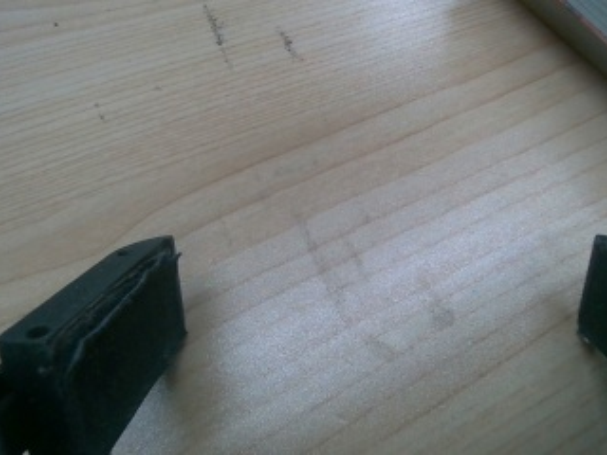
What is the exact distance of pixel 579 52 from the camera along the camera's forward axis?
0.425 feet

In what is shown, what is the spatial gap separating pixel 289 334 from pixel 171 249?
3.4cm

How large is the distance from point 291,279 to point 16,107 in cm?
10.7

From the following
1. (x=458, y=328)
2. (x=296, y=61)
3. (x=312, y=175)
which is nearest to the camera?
(x=458, y=328)

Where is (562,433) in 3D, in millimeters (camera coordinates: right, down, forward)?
(55, 44, 83)

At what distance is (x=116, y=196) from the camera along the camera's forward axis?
0.119m

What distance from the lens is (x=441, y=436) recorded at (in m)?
0.085

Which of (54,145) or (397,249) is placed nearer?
(397,249)

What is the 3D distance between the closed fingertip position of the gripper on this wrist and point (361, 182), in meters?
0.020

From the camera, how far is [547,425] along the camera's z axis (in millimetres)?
84

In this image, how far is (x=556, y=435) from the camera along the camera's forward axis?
0.083 metres

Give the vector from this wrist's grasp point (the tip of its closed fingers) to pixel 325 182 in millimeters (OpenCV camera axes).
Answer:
(-12, -20, 3)

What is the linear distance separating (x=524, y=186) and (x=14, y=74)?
16.6 centimetres

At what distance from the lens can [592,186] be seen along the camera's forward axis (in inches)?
4.26

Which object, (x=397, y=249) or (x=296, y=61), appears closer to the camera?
(x=397, y=249)

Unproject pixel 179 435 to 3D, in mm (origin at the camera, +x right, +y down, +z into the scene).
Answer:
(-27, 45, 91)

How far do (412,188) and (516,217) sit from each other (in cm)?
2.9

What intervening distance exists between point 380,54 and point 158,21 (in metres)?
0.080

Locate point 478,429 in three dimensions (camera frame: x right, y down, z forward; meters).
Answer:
(0.038, 0.043, 0.085)

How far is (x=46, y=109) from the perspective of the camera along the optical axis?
136 millimetres

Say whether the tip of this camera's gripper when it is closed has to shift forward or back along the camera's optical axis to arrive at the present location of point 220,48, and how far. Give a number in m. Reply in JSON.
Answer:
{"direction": "forward", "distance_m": 0.030}

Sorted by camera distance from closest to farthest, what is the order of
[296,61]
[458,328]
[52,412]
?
[52,412] < [458,328] < [296,61]

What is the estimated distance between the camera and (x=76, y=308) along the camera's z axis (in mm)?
64

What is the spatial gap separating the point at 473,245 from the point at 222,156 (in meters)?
0.074

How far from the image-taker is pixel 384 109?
0.126 m

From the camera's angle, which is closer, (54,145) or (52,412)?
(52,412)

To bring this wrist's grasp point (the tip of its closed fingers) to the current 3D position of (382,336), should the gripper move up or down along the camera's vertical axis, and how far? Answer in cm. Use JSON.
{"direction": "down", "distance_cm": 1.8}
